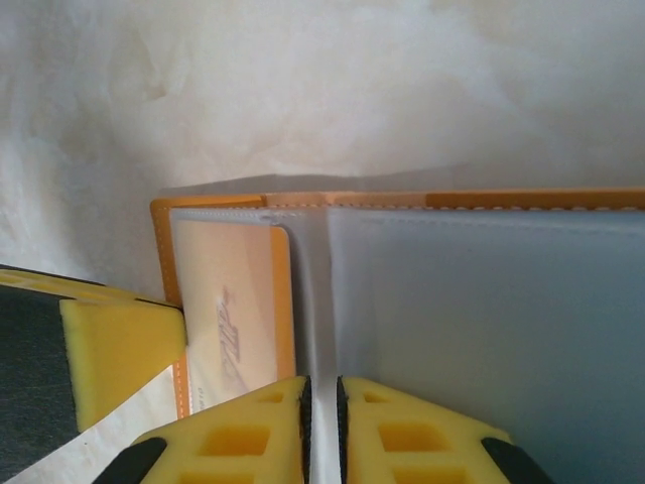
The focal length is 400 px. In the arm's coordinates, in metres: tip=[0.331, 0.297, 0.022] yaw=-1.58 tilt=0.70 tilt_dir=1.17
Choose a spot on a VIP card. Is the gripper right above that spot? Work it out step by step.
VIP card: at (237, 303)
Going straight down, the gripper lands at: (328, 393)
Gap right in the image: about -0.030 m
Gap up in the image: about 0.017 m
Image right, in the arm's axes = (cos(yaw), sin(yaw)) = (cos(-1.58), sin(-1.58)) = (-0.009, -1.000)
Image up, in the arm's axes = (-sin(yaw), cos(yaw)) = (1.000, -0.009)
Move = gap right * image right + gap up * image up = -0.030 * (-0.009, -1.000) + 0.017 * (1.000, -0.009) = (0.017, 0.030) m
Target = tip + move = (0.331, 0.297) + (0.017, 0.030) = (0.348, 0.327) m
Length of the move = sqrt(0.017^2 + 0.030^2) = 0.034 m
Lined up (within 0.02 m)? 0.034 >= 0.02, so no
